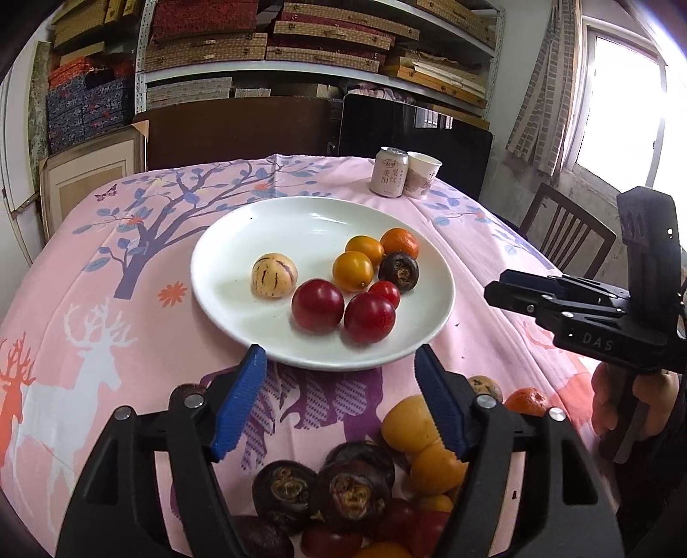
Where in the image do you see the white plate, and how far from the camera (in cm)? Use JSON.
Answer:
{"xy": [223, 241], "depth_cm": 25.8}

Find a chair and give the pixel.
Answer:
(567, 236)

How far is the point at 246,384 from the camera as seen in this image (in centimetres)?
9.1

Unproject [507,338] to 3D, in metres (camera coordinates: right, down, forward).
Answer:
(0.181, 0.060, 0.239)

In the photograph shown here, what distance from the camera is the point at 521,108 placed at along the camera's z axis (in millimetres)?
1043

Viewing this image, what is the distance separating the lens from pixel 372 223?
1.117ft

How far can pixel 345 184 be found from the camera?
0.493 metres

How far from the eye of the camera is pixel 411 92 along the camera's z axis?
3.703ft

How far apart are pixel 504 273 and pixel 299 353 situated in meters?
0.186

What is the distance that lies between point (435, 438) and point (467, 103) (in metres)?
1.705

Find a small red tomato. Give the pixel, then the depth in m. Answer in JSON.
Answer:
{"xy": [385, 292], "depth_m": 0.218}

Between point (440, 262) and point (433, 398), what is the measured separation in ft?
0.687

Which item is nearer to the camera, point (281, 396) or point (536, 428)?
point (536, 428)

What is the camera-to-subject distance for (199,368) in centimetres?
17.2

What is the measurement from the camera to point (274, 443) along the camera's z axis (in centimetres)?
14.4

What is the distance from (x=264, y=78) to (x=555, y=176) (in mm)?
1576

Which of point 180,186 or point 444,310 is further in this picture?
point 180,186

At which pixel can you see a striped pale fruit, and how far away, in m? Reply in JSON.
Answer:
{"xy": [274, 275], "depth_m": 0.213}

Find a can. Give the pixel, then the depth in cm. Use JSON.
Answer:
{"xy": [389, 172], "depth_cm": 45.1}

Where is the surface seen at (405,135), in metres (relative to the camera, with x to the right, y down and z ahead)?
(0.318, -0.711, 1.105)

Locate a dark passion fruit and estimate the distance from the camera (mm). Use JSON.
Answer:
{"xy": [398, 271], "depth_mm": 249}

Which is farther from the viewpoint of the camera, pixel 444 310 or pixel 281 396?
pixel 444 310

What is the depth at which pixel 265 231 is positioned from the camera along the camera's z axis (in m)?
0.304
